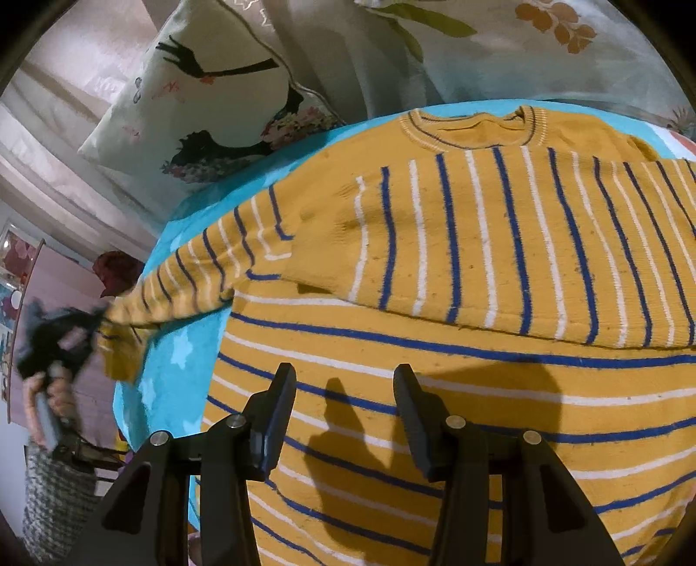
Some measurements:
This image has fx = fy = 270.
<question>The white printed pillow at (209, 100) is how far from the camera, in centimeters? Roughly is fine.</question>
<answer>Approximately 20 centimeters.</answer>
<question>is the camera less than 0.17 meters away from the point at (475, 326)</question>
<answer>Yes</answer>
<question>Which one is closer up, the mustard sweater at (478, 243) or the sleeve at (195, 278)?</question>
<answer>Should be the mustard sweater.</answer>
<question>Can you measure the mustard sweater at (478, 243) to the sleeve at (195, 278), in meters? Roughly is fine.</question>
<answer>That's roughly 0.27 meters.</answer>
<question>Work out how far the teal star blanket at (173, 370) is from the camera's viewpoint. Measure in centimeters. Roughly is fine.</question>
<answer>I'd estimate 27 centimeters.</answer>
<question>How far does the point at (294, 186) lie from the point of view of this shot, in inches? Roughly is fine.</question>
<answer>Close to 10 inches.</answer>
